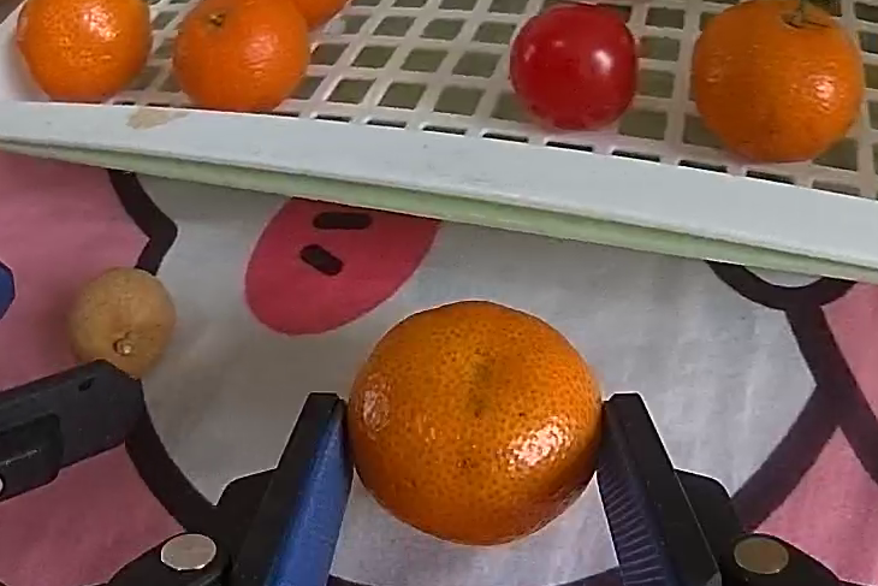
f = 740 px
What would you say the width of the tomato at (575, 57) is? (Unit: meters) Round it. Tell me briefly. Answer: Just about 0.03 meters.
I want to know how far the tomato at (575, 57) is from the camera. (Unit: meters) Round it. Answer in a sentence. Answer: That's 0.16 meters.
